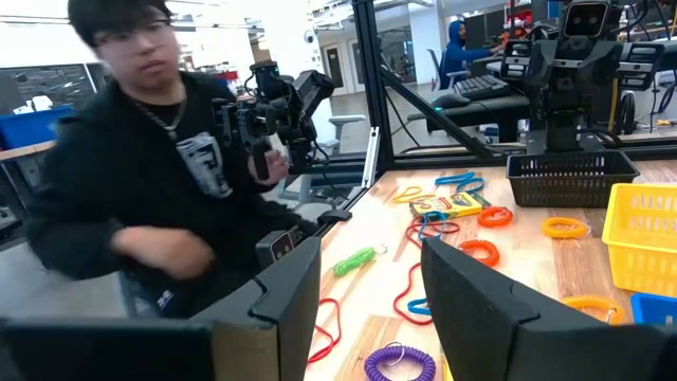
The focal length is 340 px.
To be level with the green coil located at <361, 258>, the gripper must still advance 30.6 centimeters.
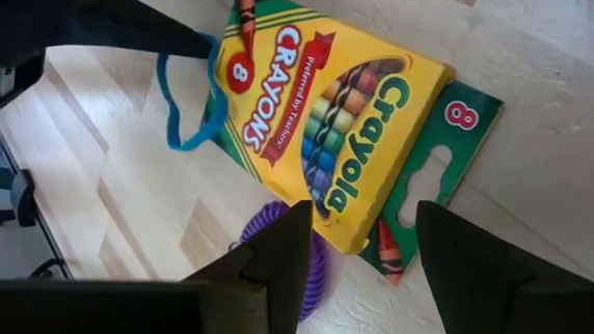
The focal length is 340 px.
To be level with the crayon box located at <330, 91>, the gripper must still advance 2.4 centimeters.
